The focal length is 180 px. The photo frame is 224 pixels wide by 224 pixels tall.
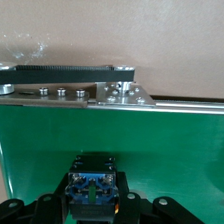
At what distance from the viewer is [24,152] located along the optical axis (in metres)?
0.152

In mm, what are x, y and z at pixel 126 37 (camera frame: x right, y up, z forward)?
(15, 77, 187)

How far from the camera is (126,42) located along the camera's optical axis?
18.9 cm

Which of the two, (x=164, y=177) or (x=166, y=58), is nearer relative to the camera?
(x=164, y=177)

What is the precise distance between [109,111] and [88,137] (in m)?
0.029

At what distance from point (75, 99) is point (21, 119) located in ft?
0.148

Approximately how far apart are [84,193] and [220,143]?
125 millimetres

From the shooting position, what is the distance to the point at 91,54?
0.191 m

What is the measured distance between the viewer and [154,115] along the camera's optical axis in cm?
14.6

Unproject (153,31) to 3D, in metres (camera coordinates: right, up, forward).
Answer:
(0.043, 0.083, 0.187)

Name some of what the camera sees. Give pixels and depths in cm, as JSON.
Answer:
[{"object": "button", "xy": [91, 193], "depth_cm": 12.6}]

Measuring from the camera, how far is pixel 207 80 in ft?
0.698

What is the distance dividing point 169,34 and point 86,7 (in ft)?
0.287

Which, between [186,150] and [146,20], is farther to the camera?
[146,20]

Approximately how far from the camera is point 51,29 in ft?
0.583

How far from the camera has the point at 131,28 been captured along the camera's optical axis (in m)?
0.184

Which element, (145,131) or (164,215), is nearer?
(164,215)

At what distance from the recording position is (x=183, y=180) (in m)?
0.175
